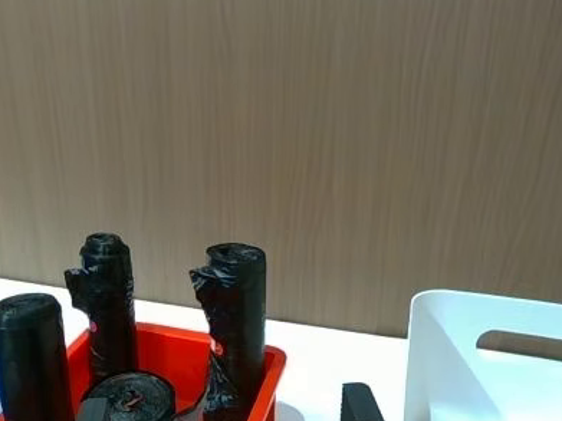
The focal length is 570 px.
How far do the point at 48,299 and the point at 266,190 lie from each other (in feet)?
1.020

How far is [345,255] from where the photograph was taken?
619 mm

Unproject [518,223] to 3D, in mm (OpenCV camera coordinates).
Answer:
(226, 13, 573)

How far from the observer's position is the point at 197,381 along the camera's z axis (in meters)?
0.494

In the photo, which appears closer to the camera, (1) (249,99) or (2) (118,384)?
(2) (118,384)

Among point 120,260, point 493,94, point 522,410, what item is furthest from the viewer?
point 493,94

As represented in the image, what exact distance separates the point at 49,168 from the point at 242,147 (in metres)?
0.242

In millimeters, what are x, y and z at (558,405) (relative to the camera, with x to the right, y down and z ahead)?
(227, 162, 488)

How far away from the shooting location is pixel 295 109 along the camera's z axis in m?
0.577

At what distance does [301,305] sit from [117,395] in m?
0.404

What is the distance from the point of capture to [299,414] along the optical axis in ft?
1.660

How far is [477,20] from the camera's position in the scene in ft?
1.710

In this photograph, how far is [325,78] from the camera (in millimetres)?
561

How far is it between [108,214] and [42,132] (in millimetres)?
123

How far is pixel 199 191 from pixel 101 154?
12.3 centimetres

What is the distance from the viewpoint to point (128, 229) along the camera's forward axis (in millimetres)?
660

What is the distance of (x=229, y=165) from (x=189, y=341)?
20.8 centimetres

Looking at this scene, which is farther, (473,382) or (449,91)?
(449,91)

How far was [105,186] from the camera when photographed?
2.123 feet

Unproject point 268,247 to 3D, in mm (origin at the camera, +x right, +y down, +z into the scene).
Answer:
(-16, 42, 634)

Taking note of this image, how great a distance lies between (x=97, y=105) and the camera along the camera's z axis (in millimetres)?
615

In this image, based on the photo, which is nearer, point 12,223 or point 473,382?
point 473,382

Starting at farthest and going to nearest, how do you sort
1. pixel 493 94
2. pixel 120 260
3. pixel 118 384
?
pixel 493 94, pixel 120 260, pixel 118 384
